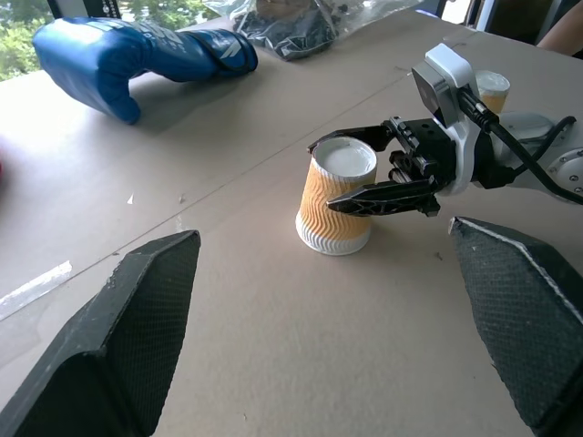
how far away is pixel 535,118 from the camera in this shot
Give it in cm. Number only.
27.0
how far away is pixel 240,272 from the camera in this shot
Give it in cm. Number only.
30.2
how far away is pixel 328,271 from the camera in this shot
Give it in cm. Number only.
30.5
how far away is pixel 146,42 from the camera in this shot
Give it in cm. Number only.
41.4
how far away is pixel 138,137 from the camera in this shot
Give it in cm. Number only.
43.2
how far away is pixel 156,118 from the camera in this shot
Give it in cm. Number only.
45.8
